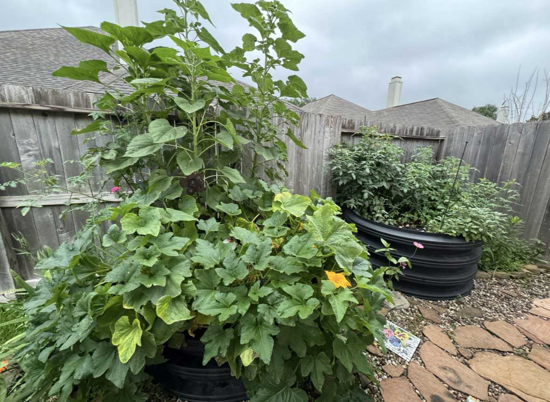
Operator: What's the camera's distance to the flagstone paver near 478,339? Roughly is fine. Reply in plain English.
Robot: Looks like 1.8 metres.
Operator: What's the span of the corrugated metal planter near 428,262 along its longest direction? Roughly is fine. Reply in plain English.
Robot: It measures roughly 1.1 metres.
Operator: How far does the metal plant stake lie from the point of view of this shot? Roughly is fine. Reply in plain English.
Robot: Maybe 2.4 metres.
